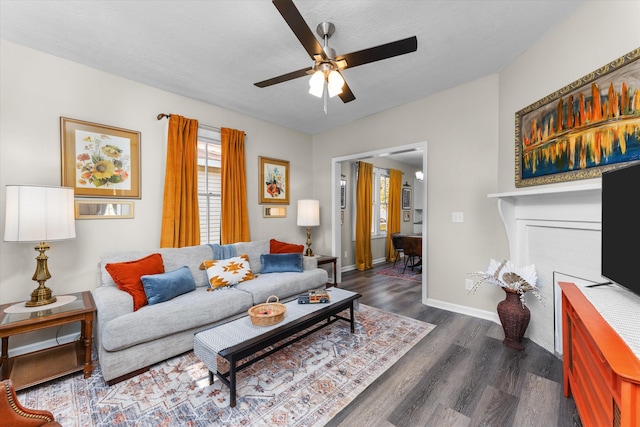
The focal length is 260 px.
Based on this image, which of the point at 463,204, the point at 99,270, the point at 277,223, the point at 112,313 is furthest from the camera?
the point at 277,223

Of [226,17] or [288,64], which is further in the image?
[288,64]

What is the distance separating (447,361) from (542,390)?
60cm

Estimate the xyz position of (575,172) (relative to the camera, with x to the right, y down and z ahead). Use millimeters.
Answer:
(1847, -296, 1886)

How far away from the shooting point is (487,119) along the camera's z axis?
9.61 ft

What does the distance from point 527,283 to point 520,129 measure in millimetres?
1433

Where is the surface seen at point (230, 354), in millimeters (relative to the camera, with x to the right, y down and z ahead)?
(-543, 856, 1584)

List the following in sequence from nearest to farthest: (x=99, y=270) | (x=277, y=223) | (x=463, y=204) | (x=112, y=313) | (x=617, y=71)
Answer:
(x=617, y=71), (x=112, y=313), (x=99, y=270), (x=463, y=204), (x=277, y=223)

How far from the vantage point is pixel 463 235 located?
3141 mm

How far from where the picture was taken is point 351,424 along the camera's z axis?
1528mm

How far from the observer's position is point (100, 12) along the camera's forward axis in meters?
1.90

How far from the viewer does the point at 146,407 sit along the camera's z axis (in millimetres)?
1659

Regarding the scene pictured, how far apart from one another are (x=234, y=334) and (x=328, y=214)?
10.1ft

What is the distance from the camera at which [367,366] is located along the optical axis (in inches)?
82.3

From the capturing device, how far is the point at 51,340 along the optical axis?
7.68ft

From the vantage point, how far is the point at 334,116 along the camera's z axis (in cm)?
402

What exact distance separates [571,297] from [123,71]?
410cm

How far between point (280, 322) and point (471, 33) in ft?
9.24

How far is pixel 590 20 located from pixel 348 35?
5.51ft

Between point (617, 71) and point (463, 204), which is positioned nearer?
point (617, 71)

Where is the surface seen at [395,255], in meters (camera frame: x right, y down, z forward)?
(1.82, 1.01, 6.29)

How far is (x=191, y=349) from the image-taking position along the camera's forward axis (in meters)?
2.32
